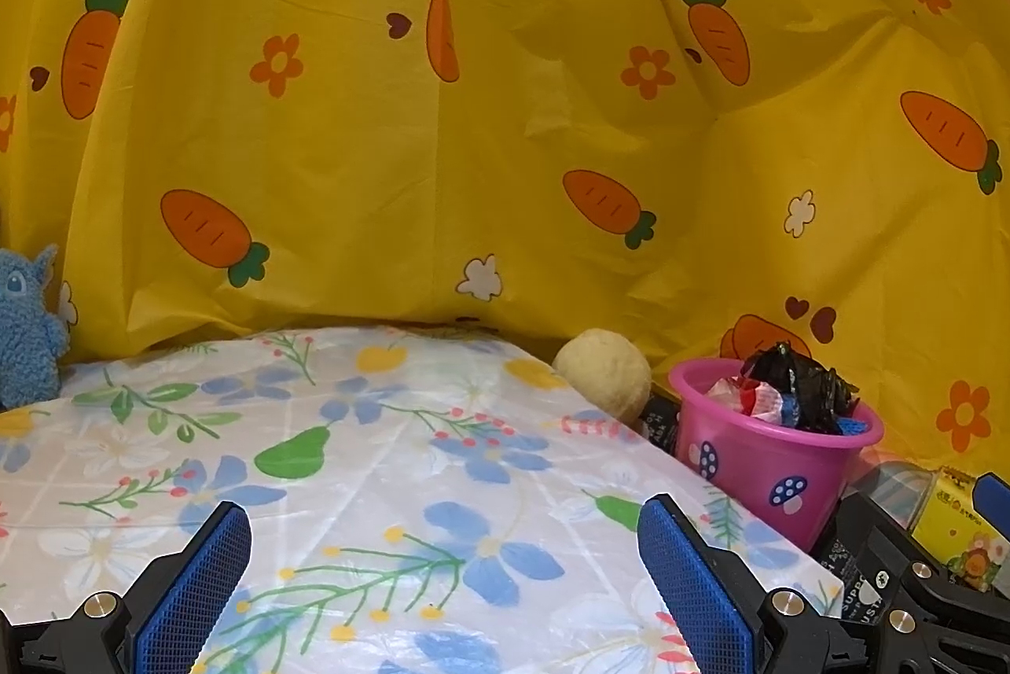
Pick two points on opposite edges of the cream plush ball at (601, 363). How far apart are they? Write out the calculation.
Physical size ~ 13.3 cm
Edge pixels: (573, 338), (645, 404)
Size in the image = sqrt((645 - 573)**2 + (404 - 338)**2) = 98 px
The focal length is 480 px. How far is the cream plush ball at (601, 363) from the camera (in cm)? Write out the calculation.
Distance = focal length * physical size / size in the image = 480 * 13.3 / 98 = 65.1 cm
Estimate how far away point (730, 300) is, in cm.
63.0
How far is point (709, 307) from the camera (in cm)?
67.6
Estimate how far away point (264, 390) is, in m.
0.493
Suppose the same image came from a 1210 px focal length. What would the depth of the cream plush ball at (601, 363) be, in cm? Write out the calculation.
Distance = focal length * physical size / size in the image = 1210 * 13.3 / 98 = 164.2 cm
